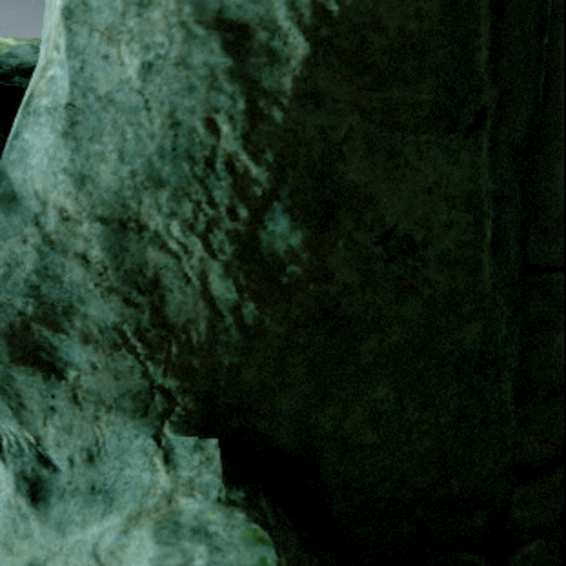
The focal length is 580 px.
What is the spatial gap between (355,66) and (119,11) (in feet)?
1.21

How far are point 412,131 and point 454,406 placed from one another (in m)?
0.42

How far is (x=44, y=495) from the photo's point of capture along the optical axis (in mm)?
857

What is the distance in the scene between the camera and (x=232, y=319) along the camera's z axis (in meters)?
0.88

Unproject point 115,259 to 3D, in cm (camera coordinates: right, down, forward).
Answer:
(-26, -4, 88)

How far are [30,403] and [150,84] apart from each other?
1.75ft

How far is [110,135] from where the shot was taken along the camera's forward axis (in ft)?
2.89

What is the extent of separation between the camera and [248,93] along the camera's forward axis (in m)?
0.85

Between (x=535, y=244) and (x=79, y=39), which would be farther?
(x=535, y=244)

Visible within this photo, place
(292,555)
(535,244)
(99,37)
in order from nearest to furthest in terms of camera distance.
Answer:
(292,555) → (99,37) → (535,244)

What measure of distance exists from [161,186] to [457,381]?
0.54 metres

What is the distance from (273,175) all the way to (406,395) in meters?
0.39

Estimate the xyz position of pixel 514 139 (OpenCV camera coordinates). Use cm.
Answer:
(34, -22, 93)

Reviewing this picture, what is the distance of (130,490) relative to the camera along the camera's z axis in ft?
2.78

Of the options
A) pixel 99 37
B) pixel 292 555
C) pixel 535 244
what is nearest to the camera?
pixel 292 555

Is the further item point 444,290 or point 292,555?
point 444,290

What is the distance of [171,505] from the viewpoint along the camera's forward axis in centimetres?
83

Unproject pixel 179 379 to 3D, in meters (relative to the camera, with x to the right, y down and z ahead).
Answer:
(-0.16, 0.15, 0.88)

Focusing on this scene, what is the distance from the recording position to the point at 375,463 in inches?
37.1

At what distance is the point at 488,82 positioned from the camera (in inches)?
34.7

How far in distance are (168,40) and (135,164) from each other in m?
0.19

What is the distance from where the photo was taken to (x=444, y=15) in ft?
2.79
